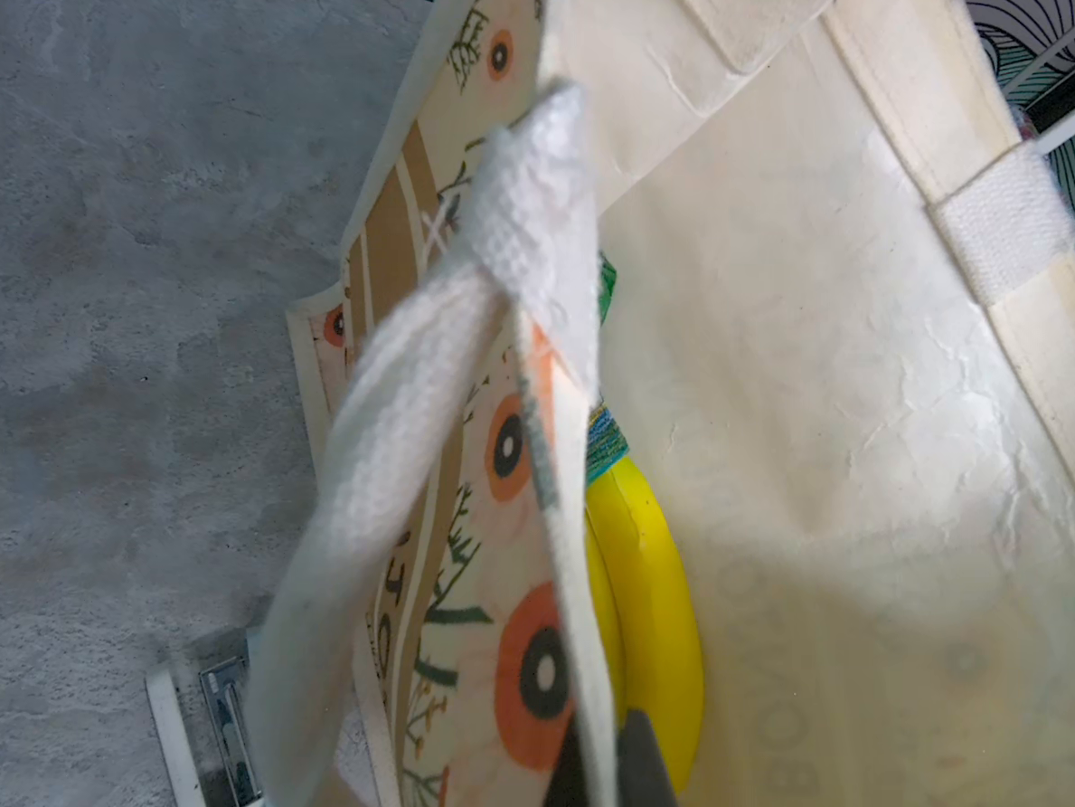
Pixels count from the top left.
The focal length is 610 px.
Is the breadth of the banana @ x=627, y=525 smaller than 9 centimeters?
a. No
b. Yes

b

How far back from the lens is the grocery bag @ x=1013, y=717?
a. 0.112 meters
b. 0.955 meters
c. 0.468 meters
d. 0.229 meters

d

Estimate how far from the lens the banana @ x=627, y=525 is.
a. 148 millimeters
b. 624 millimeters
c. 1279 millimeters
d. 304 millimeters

d

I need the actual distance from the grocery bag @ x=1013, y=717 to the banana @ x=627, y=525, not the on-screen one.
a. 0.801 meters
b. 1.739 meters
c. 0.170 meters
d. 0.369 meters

c

